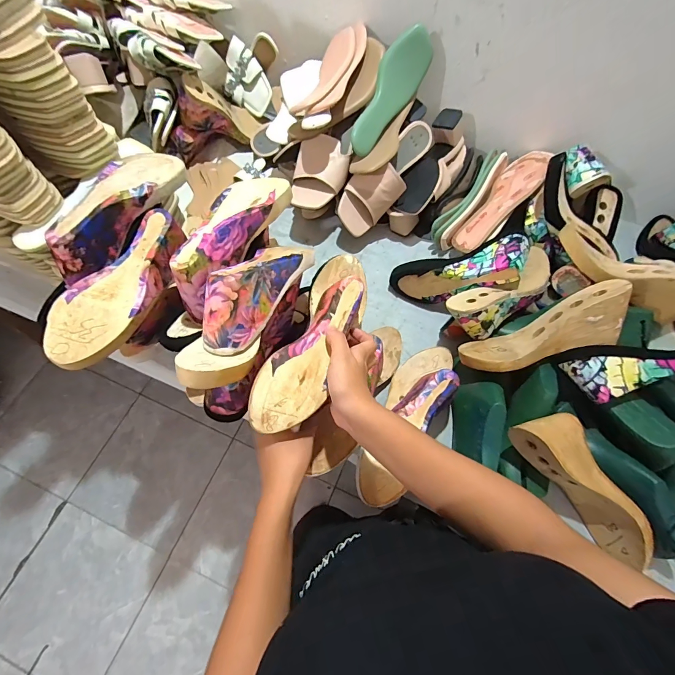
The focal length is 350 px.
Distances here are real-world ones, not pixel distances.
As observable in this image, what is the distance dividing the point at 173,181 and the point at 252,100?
455 millimetres

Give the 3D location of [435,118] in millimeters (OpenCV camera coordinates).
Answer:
(205, -457, 739)

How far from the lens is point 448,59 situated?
0.669 m

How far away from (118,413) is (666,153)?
1695 millimetres

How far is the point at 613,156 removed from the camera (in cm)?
73.0

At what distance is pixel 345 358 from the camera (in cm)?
37.0

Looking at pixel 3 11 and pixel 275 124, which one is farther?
pixel 275 124

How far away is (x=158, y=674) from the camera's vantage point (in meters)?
1.032

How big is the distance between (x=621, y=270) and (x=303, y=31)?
2.490ft

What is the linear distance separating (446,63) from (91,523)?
1.626 meters

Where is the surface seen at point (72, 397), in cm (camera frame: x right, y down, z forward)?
(-99.9, 22.7, 133.5)

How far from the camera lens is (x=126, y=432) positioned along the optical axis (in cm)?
130.2

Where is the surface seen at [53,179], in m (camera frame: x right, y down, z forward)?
(-0.435, -0.242, 0.543)

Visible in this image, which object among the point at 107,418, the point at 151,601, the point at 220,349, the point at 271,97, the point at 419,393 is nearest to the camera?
the point at 220,349

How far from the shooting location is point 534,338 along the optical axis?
0.535 meters

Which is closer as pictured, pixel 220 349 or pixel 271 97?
pixel 220 349

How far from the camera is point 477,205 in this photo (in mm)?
688

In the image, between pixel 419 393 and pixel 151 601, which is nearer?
pixel 419 393

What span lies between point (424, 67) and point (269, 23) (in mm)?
360

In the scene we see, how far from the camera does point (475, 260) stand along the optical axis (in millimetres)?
609

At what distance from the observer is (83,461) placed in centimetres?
126.9

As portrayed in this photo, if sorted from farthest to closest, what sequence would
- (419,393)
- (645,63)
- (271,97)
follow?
1. (271,97)
2. (645,63)
3. (419,393)

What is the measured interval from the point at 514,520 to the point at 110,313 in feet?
1.527
